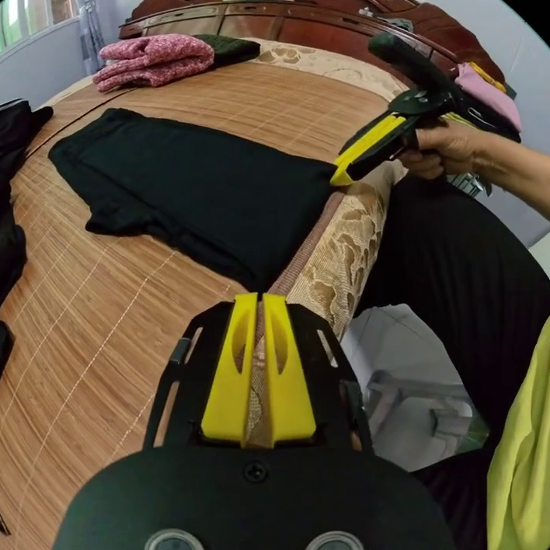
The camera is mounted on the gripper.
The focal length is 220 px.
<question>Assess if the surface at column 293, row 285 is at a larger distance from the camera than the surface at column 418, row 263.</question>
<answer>no</answer>
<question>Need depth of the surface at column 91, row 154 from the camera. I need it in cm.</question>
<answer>23.5 cm</answer>
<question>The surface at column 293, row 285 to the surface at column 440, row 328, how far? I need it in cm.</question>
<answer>25.8 cm</answer>
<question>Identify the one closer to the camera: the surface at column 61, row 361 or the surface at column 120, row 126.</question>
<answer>the surface at column 61, row 361</answer>
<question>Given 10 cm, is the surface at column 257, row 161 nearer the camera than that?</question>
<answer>no</answer>
